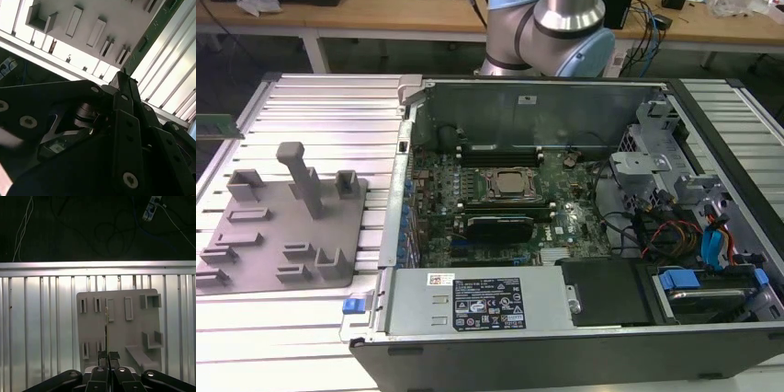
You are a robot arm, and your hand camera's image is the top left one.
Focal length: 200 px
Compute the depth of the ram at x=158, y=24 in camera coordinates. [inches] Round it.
6in.
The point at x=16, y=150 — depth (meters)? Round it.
0.07m.
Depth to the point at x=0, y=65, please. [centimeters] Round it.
135cm.
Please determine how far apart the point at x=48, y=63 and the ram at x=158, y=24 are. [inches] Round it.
13in.
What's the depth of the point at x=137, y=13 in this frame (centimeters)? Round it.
35cm.
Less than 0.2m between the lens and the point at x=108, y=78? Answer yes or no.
No.
